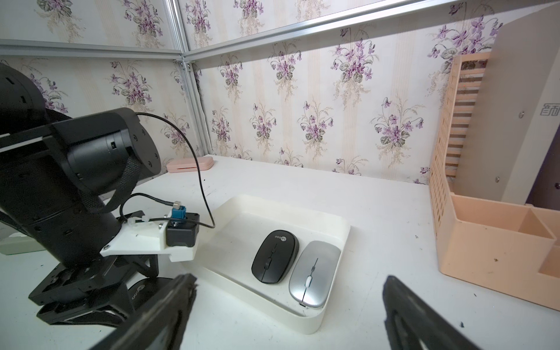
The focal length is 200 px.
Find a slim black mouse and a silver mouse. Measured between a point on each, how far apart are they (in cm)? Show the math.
Slim black mouse: pixel (277, 253), depth ≈ 31.6 cm
Silver mouse: pixel (316, 266), depth ≈ 30.0 cm
Gap in the image plane ≈ 6.1 cm
Depth gap = 31.6 - 30.0 = 1.6 cm
Straight-line distance = √(gap in the image plane² + depth gap²) = √(6.1² + 1.6²) = 6.3 cm
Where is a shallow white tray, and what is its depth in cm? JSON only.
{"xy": [249, 216], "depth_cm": 45.2}
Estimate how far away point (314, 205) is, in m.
0.473
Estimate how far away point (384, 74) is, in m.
0.499
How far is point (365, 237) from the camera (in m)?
0.364
